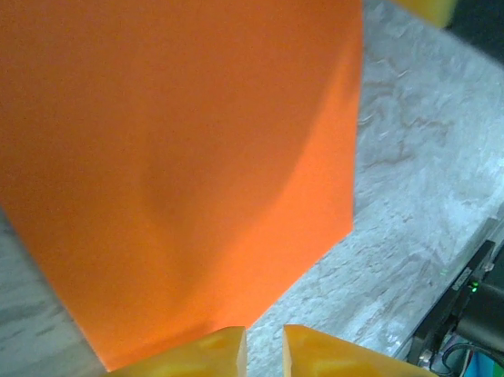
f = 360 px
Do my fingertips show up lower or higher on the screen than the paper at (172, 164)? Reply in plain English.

In the photo, the fingertips appear lower than the paper at (172, 164).

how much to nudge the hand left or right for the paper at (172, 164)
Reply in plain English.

Relative to the jaws, the side-to-side position of the paper is 0.019m to the left.

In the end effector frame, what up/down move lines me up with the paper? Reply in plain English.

In the gripper frame, the vertical correction needed to align with the paper is 0.048m up.

